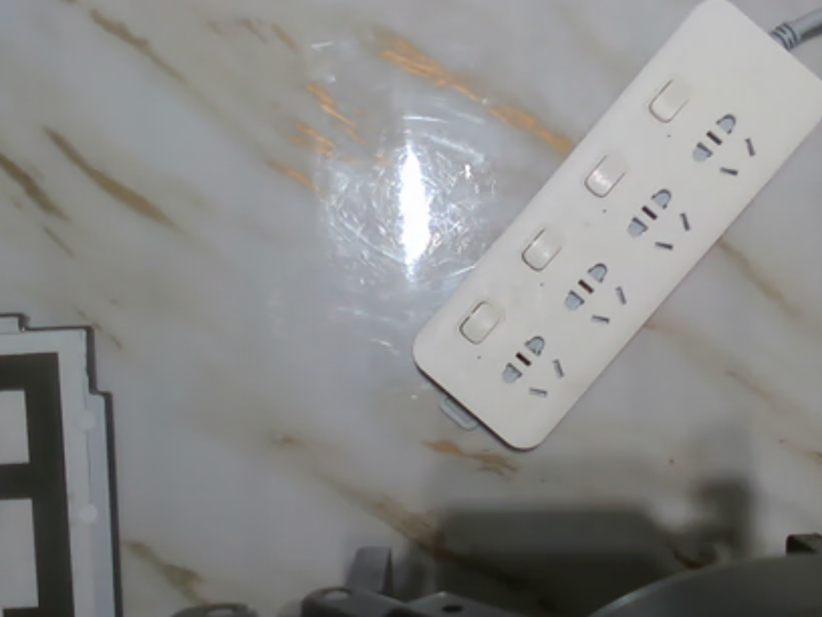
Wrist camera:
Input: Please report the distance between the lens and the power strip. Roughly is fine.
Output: 0.40 m
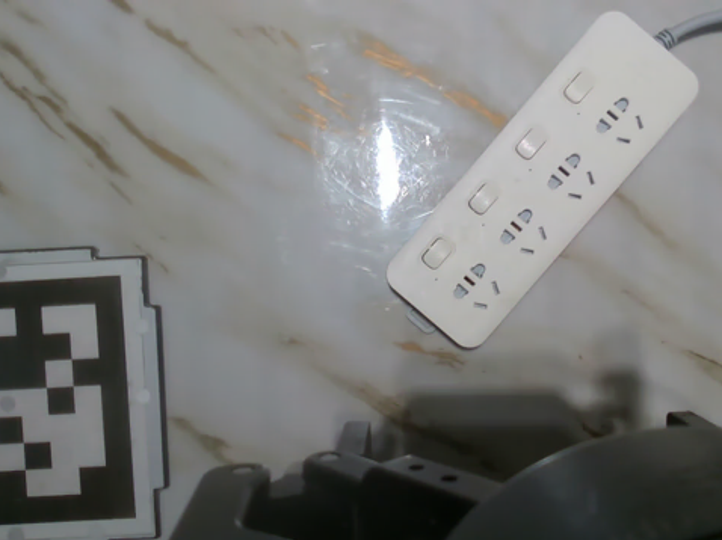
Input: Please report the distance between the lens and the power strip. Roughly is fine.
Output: 0.40 m
